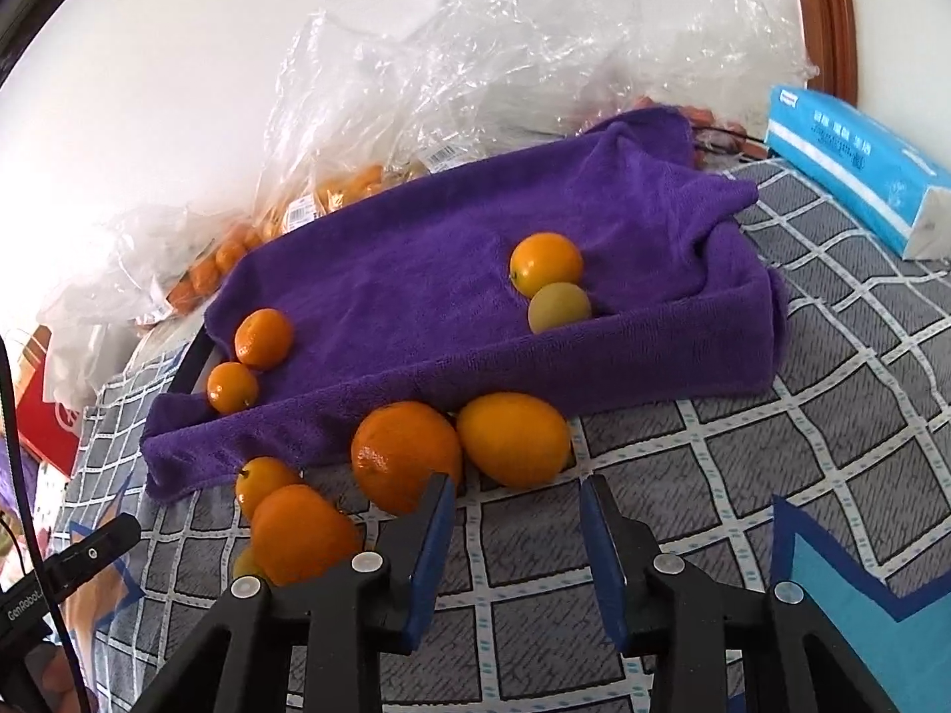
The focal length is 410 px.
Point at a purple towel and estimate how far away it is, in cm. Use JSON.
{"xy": [444, 261], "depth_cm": 24.5}
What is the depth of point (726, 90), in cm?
28.0
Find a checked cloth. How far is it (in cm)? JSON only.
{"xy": [844, 461], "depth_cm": 10.9}
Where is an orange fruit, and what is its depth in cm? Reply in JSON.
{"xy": [547, 262], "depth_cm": 18.0}
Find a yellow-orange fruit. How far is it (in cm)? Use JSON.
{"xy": [514, 439], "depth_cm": 12.9}
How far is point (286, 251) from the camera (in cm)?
28.8
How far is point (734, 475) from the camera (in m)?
0.124
